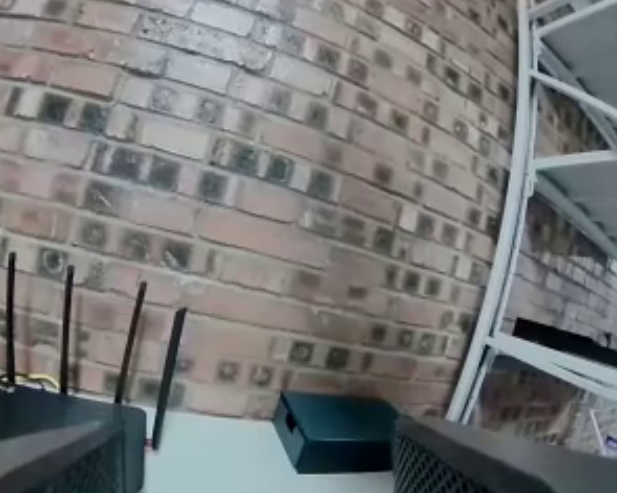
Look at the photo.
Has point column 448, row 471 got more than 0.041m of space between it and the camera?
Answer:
yes
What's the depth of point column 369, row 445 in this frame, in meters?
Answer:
around 0.445m
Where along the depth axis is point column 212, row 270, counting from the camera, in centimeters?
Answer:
around 49.4cm
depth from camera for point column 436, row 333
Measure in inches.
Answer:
around 26.8in
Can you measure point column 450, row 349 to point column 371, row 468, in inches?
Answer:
around 14.1in
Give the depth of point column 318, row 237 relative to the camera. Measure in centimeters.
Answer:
around 56.2cm
